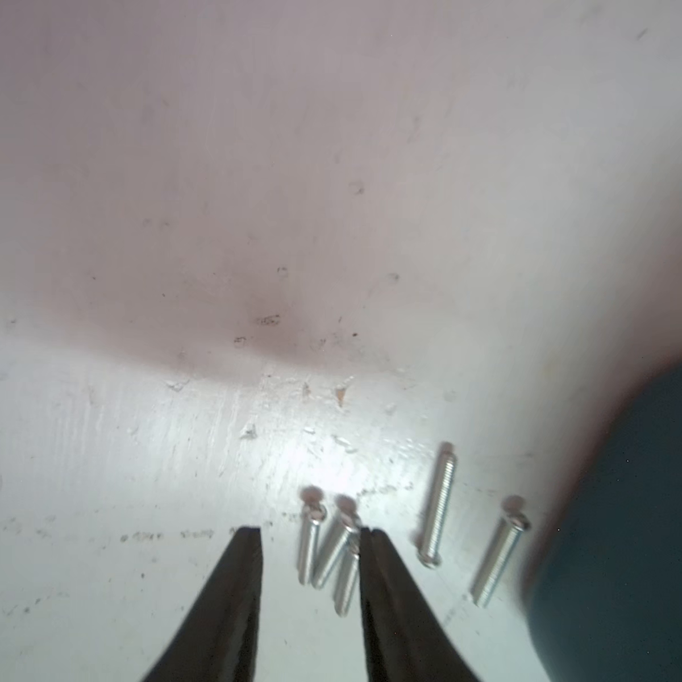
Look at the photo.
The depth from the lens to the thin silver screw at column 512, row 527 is 150 mm.
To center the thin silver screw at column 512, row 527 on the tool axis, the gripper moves 81 mm right and 43 mm down.
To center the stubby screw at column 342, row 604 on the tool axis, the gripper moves 15 mm right and 77 mm down.
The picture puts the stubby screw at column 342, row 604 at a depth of 158 mm.
